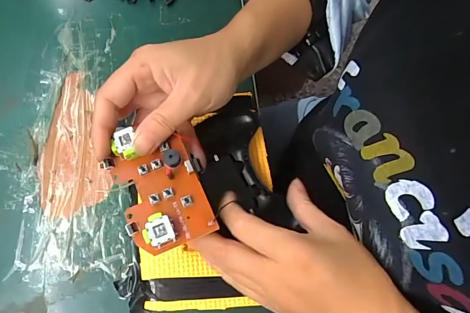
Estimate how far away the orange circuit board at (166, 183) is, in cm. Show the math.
Edge pixels: (127, 127), (175, 247)
Actual span ~ 8.8 cm
Span in pixels = sqrt((175 - 127)**2 + (247 - 127)**2) = 129 px
Focal length ~ 340 px
Depth = focal length * actual span / span in pixels = 340 * 8.8 / 129 = 23.2 cm
